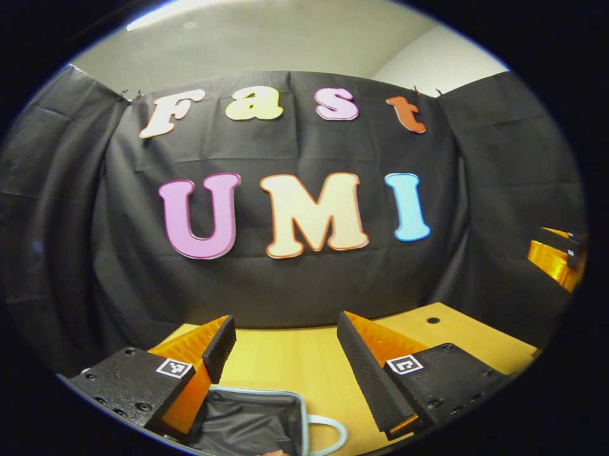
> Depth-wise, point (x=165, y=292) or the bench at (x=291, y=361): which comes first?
the bench at (x=291, y=361)
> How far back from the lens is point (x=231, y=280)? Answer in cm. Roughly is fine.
60 centimetres
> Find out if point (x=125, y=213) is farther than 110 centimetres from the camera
no
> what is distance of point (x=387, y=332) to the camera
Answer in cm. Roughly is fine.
10 centimetres
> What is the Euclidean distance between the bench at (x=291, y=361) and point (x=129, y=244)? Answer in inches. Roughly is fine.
29 inches
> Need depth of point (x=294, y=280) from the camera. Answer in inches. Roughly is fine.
24 inches
